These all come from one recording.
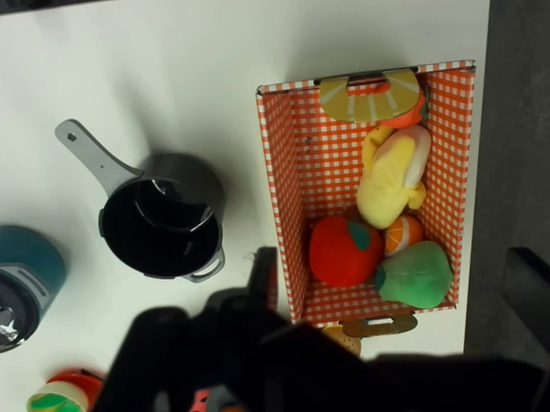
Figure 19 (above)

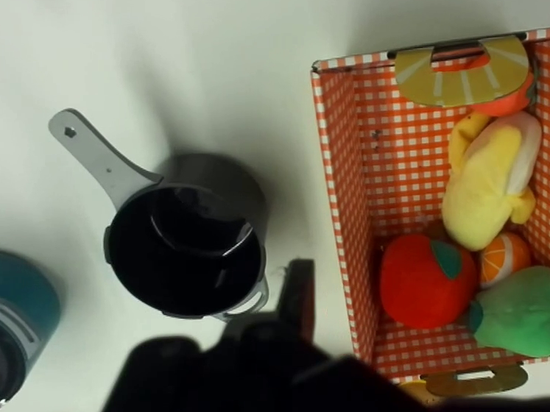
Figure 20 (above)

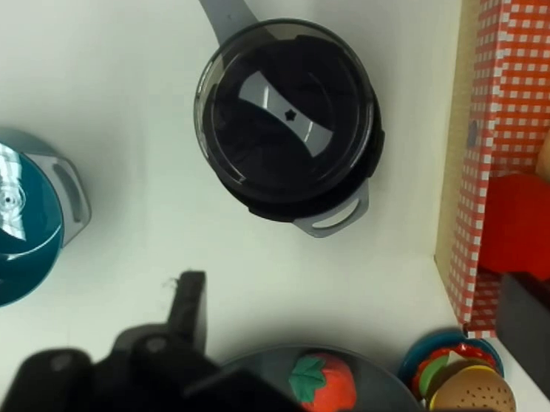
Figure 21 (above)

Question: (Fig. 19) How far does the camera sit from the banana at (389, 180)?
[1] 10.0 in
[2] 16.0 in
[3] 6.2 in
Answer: 2

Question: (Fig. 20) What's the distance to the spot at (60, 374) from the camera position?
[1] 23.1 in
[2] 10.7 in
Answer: 1

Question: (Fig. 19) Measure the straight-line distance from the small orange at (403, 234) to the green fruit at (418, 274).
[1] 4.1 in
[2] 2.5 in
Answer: 2

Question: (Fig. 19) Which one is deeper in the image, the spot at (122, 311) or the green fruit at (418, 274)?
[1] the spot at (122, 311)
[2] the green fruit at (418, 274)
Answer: 1

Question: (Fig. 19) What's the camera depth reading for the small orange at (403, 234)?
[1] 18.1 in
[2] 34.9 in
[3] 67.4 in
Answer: 1

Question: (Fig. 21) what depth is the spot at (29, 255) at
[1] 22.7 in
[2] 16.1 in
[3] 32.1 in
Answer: 2

